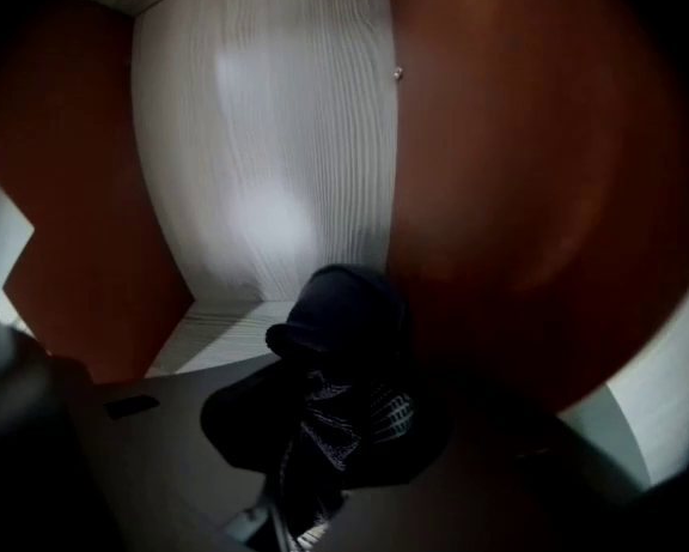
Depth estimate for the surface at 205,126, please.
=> 3.1 inches
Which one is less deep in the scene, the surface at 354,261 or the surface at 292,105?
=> The surface at 292,105
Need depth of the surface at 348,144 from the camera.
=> 3.9 inches
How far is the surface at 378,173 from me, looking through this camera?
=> 4.4 inches
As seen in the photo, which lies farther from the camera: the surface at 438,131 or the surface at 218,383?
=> The surface at 218,383
